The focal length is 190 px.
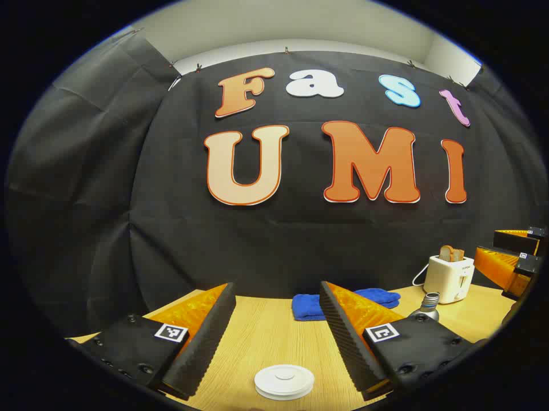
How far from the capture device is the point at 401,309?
37.3 cm

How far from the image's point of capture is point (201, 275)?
618mm

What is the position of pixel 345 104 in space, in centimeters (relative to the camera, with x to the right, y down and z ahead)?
(27.5, -45.3, 57.6)

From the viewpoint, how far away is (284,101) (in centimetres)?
61.8

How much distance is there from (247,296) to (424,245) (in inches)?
27.57

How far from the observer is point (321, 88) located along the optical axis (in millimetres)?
597

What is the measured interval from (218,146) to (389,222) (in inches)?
27.07

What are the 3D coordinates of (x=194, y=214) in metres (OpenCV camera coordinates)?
(-0.294, 0.036, 0.630)

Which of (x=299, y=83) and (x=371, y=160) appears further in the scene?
(x=299, y=83)

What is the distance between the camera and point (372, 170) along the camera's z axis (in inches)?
21.00

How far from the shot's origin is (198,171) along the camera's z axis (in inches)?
25.23

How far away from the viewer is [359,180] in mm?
546

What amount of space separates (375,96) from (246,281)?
1.016 meters

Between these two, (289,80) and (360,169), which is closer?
(360,169)

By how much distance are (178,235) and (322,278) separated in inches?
22.19

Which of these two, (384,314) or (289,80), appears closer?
(384,314)

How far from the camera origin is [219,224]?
2.044 feet
